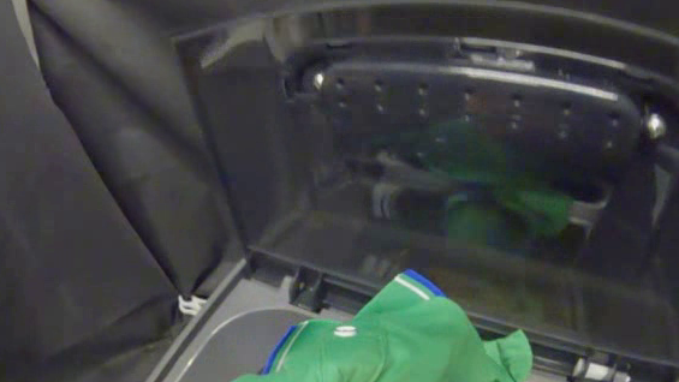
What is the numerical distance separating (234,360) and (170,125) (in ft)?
2.076

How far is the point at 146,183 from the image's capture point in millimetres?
852

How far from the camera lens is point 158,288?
3.245ft

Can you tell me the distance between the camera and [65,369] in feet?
2.779

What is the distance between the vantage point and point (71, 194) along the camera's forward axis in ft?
2.459

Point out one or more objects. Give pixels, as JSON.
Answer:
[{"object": "shirt", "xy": [417, 359]}]

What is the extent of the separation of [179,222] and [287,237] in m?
0.728

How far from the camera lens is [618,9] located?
11.91 inches

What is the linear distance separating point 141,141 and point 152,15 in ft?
1.136

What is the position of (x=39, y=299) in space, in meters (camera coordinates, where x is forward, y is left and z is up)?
(0.756, 0.807, -0.292)

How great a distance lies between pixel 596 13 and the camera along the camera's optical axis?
32.3 centimetres

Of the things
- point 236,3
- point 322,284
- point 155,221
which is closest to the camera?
point 322,284

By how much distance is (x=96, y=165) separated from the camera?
2.582 feet

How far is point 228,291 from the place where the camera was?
28.9 cm

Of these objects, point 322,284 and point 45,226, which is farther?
point 45,226

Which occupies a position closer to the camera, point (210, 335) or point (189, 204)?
point (210, 335)

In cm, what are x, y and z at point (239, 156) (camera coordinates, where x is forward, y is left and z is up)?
(26.3, 6.9, 2.8)

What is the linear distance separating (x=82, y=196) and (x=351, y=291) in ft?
2.588
